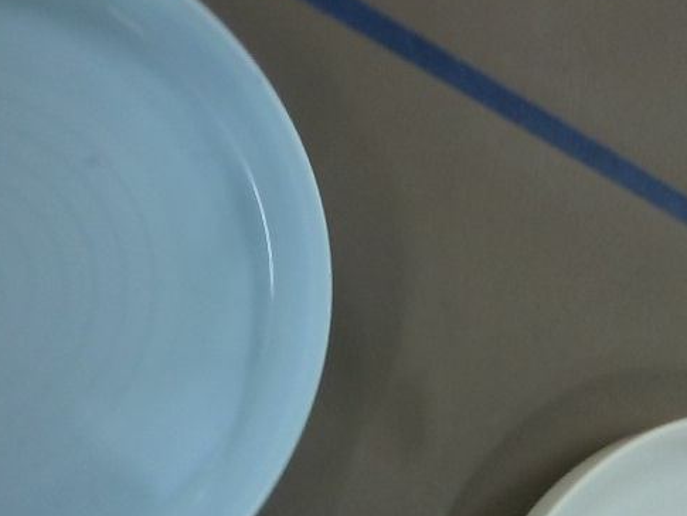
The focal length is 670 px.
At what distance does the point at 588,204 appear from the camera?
214 mm

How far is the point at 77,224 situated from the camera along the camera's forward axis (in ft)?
0.535

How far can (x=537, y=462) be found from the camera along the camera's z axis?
200 millimetres

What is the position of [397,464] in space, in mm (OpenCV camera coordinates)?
(15, 59, 187)

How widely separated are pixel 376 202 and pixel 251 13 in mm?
62

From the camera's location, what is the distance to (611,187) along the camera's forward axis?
0.218 meters

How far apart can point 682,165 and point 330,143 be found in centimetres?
12.5

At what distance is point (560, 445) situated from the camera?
20.3 cm

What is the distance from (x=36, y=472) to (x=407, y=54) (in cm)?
14.9

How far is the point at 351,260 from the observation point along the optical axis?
0.190 m

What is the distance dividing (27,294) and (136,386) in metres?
0.033

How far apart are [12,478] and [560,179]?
17.4cm

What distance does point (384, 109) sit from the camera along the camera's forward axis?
19.7 cm

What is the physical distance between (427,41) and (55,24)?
10.1 cm

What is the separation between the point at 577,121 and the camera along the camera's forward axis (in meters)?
0.216

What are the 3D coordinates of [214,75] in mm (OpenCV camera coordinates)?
(-32, -45, 168)

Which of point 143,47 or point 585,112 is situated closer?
point 143,47

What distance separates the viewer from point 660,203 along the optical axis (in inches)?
8.76

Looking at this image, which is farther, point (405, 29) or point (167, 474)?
point (405, 29)

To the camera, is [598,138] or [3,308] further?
[598,138]

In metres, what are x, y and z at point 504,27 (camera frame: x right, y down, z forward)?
(0.051, -0.072, 0.211)
